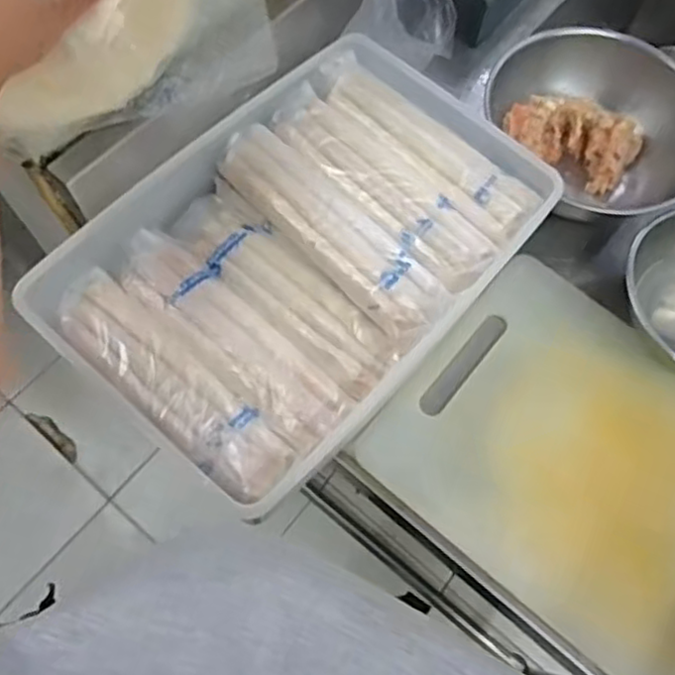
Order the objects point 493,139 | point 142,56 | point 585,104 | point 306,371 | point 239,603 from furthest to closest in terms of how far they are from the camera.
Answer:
point 585,104, point 493,139, point 306,371, point 142,56, point 239,603

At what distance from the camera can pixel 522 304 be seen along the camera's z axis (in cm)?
63.9

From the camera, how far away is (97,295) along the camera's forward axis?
567 mm

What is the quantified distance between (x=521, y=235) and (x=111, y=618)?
0.431 m

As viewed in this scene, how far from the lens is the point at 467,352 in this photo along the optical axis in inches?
24.81

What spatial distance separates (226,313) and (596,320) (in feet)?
1.107

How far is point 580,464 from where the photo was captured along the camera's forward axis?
58.9cm

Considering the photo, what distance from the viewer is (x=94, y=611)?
253mm

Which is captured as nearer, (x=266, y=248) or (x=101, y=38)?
(x=101, y=38)

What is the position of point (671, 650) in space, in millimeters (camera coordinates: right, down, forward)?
(258, 239, 540)

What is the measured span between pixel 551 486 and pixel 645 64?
426mm

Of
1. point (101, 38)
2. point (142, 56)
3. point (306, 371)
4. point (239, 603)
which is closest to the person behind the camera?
point (239, 603)

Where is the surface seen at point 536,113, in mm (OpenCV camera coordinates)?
(203, -229, 682)

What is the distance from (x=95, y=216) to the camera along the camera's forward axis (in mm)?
539

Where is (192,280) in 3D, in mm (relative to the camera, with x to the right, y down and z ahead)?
(-119, -49, 579)

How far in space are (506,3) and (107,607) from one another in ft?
2.474

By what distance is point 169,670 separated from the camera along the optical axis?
239 mm

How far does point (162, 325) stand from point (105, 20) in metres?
0.227

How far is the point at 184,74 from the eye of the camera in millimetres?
518

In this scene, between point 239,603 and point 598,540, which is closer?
point 239,603

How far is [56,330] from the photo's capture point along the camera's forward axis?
1.796 ft

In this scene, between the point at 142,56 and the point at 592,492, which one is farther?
the point at 592,492

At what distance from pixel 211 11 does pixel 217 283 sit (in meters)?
0.210
